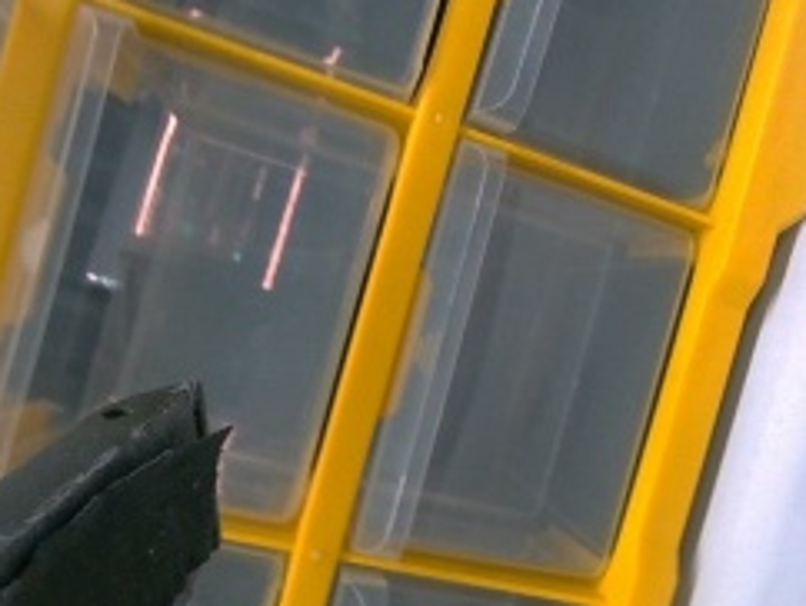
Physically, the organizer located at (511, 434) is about 11.1cm in length.
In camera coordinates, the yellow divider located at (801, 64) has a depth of 21.2cm.
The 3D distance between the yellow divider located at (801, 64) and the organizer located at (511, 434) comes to 13.9cm.
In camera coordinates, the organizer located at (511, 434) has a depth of 21.4cm.
